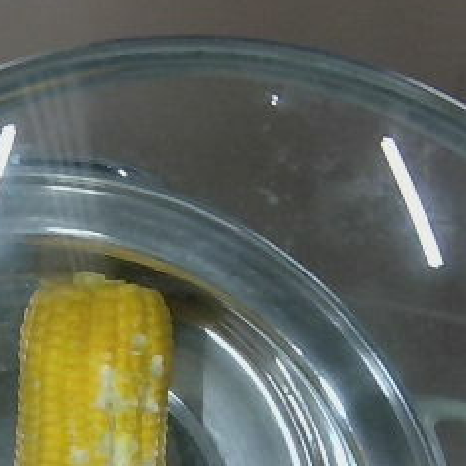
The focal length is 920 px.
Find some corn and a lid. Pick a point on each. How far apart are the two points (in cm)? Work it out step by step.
Corn: at (95, 336), depth ≈ 29.0 cm
Lid: at (429, 356), depth ≈ 37.8 cm
Offset in the image plane ≈ 13.5 cm
Depth offset = 37.8 - 29.0 = 8.8 cm
Straight-line distance = √(offset in the image plane² + depth offset²) = √(13.5² + 8.8²) = 16.1 cm
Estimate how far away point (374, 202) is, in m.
0.355
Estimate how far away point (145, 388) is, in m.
0.293
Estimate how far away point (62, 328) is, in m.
0.293
